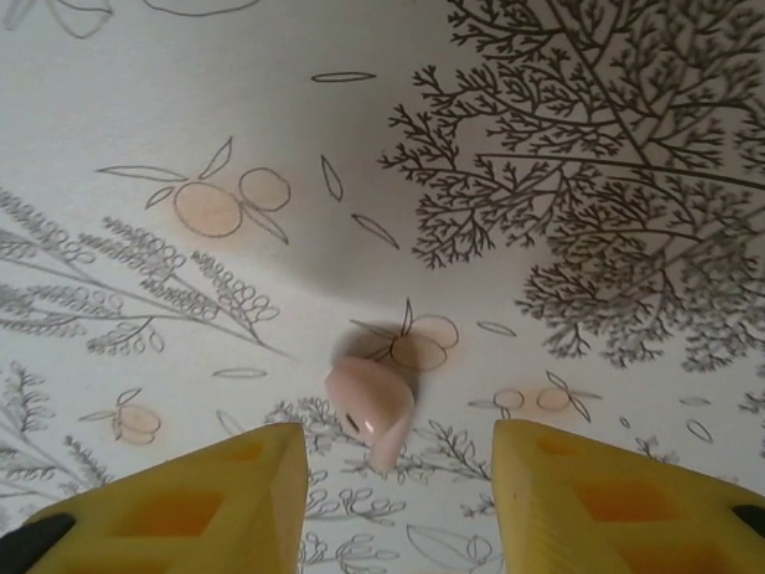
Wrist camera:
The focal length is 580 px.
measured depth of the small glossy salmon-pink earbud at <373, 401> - 10.7 centimetres
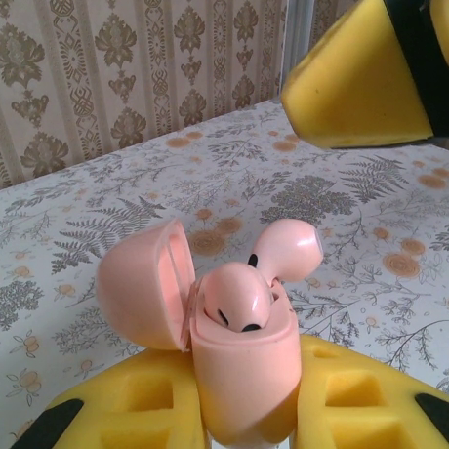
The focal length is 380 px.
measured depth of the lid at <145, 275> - 6.3 centimetres
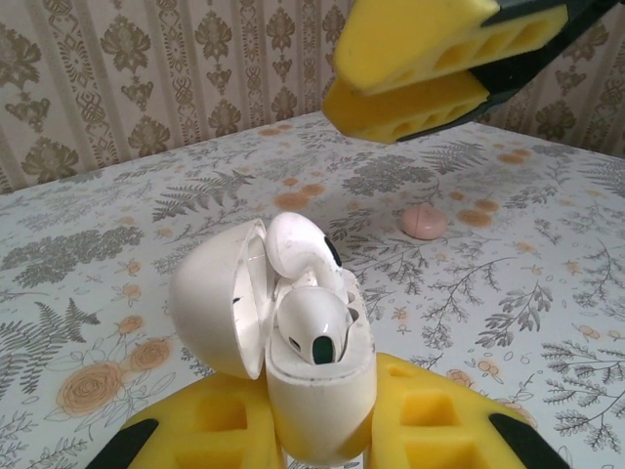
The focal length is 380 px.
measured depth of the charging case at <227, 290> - 6.1 centimetres
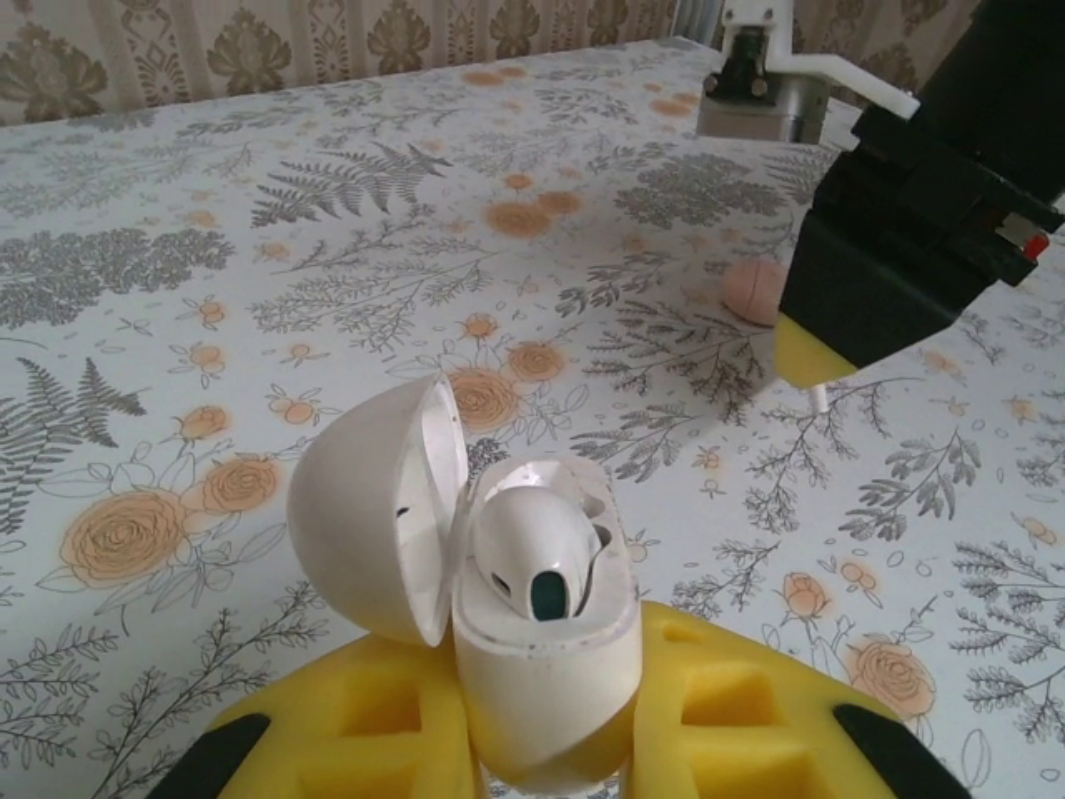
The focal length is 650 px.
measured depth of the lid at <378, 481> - 6.1 centimetres
